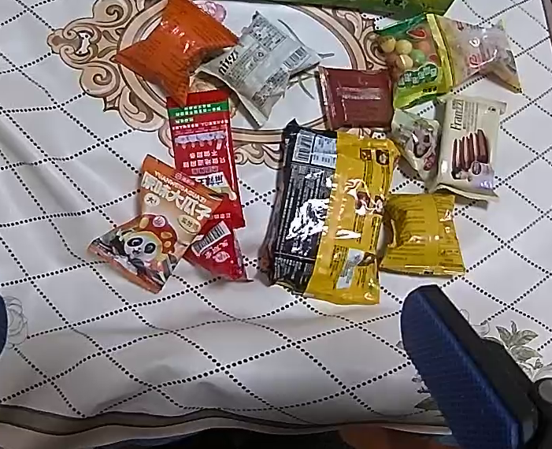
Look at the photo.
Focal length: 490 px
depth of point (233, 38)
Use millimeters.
437 mm
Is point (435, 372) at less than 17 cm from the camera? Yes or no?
yes
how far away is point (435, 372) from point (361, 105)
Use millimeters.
397 mm
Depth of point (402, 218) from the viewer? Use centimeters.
45.0 cm
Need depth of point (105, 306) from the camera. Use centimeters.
43.7 cm
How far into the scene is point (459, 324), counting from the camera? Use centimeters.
10.4 cm
